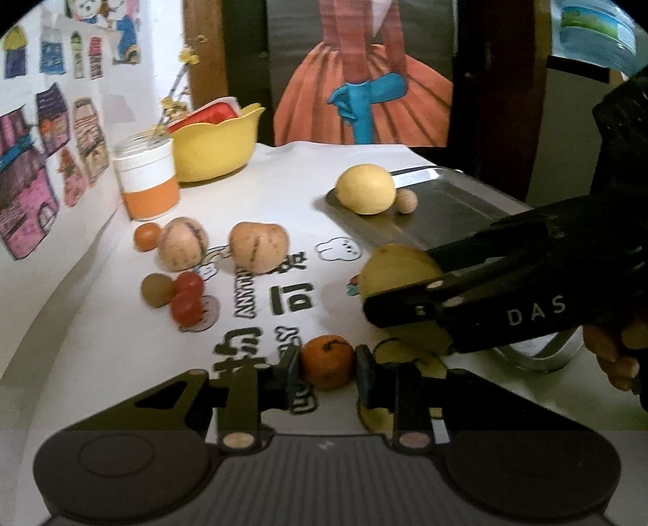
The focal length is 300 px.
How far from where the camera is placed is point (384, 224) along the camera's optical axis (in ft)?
0.975

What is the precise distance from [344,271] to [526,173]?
843 millimetres

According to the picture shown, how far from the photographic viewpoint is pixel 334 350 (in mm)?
144

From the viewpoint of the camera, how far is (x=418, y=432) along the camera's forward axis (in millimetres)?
62

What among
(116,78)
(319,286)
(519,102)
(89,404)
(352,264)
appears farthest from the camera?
(519,102)

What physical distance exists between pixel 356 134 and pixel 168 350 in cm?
84.4

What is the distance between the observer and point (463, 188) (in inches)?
14.32

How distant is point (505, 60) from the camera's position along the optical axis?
0.630 m

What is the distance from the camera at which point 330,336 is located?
15.1 cm

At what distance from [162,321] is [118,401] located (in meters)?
0.072

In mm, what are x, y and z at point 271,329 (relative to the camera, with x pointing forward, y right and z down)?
(194, -37, 32)

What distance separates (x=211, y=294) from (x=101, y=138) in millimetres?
260

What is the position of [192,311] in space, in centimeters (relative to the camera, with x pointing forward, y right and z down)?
(18.9, -9.1, 2.1)

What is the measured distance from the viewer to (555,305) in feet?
0.238

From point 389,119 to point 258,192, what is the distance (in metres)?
0.650

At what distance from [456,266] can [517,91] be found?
2.920ft

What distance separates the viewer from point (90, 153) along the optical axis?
0.229 metres

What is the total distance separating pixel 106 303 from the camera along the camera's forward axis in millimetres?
212

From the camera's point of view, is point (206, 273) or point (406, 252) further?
point (206, 273)

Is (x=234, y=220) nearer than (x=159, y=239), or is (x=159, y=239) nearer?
(x=159, y=239)

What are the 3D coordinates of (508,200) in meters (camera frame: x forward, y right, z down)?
(0.311, 0.224, -0.098)

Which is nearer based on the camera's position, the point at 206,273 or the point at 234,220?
the point at 206,273

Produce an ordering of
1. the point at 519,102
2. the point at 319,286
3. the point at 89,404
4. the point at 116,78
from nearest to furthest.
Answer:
the point at 89,404 → the point at 319,286 → the point at 116,78 → the point at 519,102
